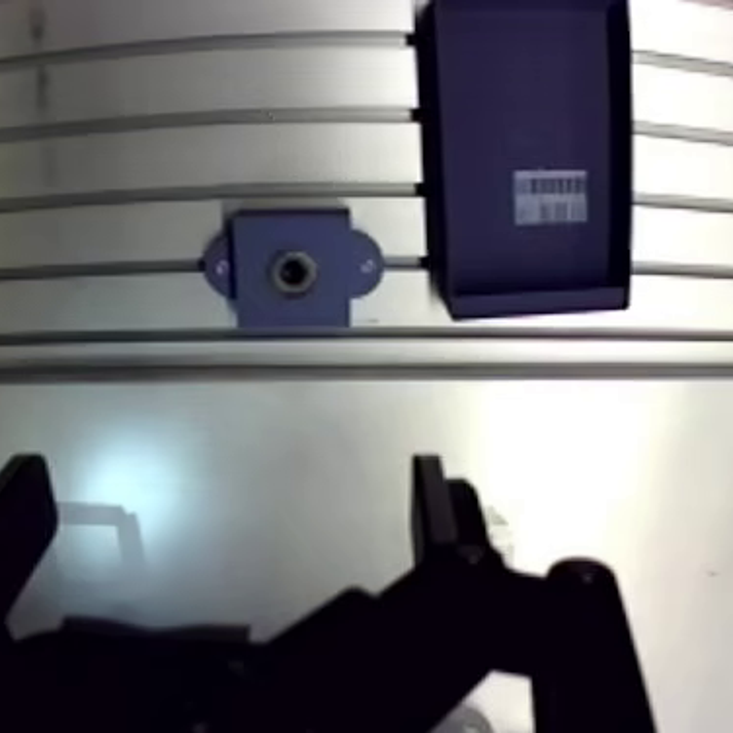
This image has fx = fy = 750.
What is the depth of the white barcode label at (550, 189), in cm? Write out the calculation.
True size ~ 3.6 cm
Edges: (550, 170), (550, 223)
Size in the image = 223 - 170 = 53 px
Depth = focal length * true size / size in the image = 750 * 3.6 / 53 = 50.9 cm
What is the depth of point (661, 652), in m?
0.64
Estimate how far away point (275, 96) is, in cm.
45.2
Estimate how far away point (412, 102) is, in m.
0.45
